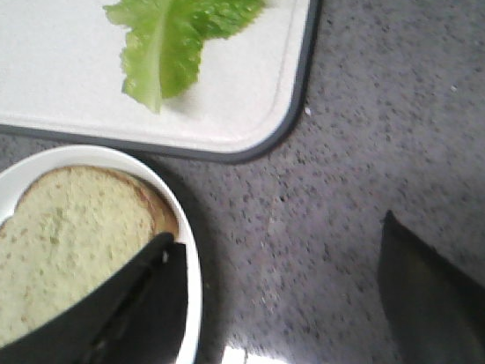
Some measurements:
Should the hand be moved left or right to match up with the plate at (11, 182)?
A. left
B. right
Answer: A
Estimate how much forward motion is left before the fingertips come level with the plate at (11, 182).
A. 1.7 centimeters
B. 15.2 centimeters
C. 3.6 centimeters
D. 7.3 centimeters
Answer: B
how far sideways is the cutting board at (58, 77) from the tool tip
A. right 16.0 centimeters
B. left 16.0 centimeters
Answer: B
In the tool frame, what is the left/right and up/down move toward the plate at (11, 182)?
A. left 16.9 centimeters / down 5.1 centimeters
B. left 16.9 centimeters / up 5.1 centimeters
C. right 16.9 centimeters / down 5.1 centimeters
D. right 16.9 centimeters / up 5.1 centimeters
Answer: A
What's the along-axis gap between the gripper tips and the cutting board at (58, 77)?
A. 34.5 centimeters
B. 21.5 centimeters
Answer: B
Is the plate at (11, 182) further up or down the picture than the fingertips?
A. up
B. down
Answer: A
